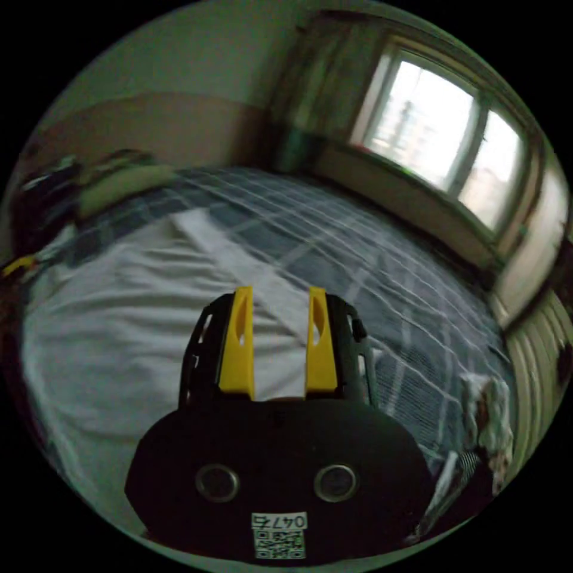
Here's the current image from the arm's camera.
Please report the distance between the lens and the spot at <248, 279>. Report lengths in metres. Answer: The depth is 0.472m.
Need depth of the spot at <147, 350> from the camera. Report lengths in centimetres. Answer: It's 27.4cm away.
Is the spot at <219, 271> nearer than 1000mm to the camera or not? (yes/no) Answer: yes
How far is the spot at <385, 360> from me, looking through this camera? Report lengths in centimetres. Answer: Roughly 41.3cm.
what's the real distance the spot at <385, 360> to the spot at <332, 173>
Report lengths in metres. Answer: My estimate is 2.077m.
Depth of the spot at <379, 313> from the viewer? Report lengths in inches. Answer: It's roughly 20.7in from the lens.
